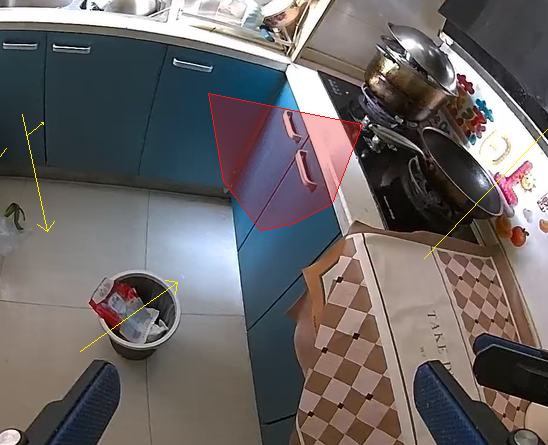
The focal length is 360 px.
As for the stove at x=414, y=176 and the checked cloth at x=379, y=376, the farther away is the stove.
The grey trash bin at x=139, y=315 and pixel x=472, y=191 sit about 101.9cm from each other.
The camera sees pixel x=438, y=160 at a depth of 88.6cm.
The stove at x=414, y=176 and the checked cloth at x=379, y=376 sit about 51.8cm from each other.
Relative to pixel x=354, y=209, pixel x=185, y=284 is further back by 54.5cm.
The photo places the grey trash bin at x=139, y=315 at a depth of 97.7cm.
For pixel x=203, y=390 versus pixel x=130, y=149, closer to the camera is pixel x=203, y=390.
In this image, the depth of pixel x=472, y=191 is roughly 85.9cm.
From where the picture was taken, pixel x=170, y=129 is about 122.0cm away.
